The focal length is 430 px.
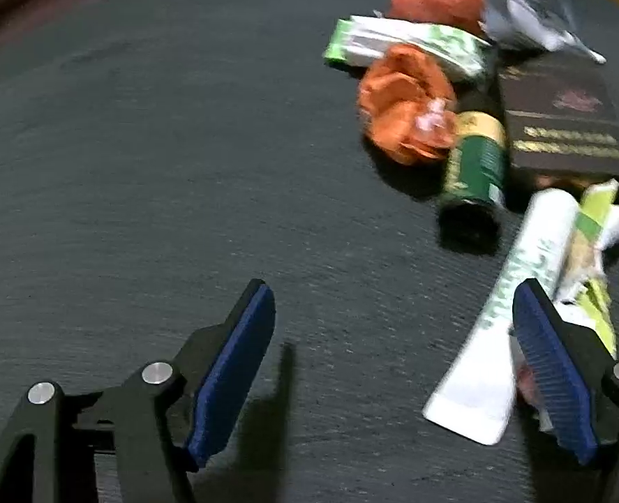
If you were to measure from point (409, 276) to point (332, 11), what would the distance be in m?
0.22

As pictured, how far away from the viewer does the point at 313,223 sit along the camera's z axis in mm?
168

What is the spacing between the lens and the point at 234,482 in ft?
0.39

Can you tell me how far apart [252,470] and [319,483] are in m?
0.02

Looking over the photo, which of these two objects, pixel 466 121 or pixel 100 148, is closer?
pixel 466 121

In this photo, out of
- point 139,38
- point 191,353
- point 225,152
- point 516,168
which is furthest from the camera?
point 139,38

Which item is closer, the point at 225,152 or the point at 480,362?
the point at 480,362

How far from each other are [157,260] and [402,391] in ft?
0.35

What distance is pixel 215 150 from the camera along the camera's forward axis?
0.665ft

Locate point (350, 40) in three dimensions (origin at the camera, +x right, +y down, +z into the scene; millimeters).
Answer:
(19, -110, 206)

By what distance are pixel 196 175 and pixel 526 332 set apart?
0.15 metres

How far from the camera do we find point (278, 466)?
119mm

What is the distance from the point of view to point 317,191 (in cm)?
17.7

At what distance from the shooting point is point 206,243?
0.17m

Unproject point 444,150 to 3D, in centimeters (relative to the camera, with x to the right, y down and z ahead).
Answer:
(5.1, -3.8, 15.5)

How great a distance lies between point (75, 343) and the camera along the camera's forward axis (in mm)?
153

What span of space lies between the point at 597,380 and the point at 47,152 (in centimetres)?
28.6

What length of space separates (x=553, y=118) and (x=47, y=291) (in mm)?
233

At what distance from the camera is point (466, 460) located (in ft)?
0.36

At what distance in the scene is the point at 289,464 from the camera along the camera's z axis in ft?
0.39

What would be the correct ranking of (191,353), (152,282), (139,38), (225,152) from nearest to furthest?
(191,353) < (152,282) < (225,152) < (139,38)

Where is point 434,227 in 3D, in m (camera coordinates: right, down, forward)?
(0.047, -0.009, 0.158)
